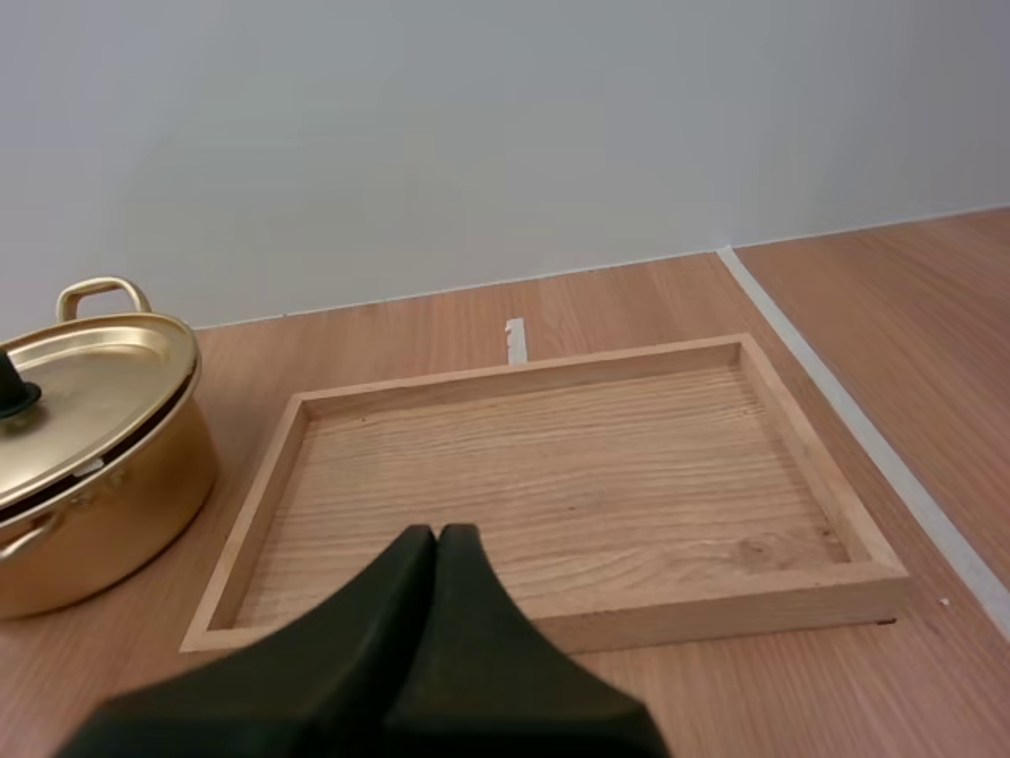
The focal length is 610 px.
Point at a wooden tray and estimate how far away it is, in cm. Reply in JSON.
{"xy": [553, 618], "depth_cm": 21.5}
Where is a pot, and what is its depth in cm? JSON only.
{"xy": [87, 458], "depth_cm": 24.6}
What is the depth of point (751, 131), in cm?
41.7
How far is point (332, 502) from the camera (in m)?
0.297
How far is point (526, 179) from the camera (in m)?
0.433
